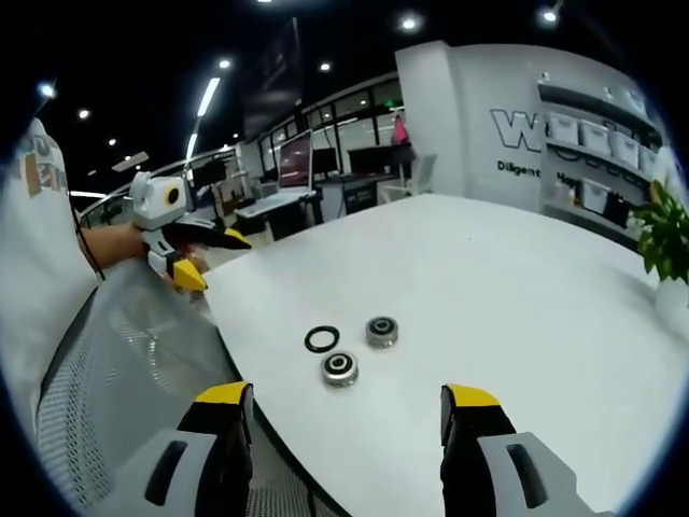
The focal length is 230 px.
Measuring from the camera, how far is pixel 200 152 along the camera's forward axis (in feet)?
11.37

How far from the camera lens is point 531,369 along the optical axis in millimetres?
191

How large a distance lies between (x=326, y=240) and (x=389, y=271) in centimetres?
26.0

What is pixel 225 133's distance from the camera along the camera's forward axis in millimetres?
3287

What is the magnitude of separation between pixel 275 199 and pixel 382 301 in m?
0.66

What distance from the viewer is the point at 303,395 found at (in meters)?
0.22

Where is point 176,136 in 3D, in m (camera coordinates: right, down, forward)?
(-2.867, -2.297, 2.471)

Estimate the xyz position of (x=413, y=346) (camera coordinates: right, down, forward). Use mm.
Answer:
(84, 92, 269)

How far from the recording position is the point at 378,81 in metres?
2.39

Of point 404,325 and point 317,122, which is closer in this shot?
point 404,325

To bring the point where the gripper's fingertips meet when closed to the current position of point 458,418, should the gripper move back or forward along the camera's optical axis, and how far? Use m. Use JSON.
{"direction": "back", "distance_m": 0.032}

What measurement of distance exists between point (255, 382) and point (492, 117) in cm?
262.8

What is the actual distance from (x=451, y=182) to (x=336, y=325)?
7.047 ft

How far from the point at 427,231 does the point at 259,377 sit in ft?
1.90

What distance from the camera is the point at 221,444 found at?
6.9cm

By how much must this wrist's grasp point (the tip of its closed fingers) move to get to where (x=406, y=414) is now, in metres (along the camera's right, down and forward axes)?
(0.054, 0.077, 0.064)

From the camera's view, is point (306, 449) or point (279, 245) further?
point (279, 245)

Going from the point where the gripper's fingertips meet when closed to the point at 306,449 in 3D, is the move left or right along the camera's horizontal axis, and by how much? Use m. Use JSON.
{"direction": "left", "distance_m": 0.042}

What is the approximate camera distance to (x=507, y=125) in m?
1.48

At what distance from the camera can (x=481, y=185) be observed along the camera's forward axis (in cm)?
103.5

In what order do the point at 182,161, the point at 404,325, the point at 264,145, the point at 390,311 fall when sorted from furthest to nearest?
1. the point at 264,145
2. the point at 182,161
3. the point at 390,311
4. the point at 404,325

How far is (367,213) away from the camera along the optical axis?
34.37 inches

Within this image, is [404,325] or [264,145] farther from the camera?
[264,145]

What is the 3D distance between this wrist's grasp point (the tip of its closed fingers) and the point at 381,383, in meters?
0.12

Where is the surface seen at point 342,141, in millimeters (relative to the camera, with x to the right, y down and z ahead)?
(-77, -2297, 3502)

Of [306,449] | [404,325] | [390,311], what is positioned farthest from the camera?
[390,311]

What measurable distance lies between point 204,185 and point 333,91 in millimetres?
2411
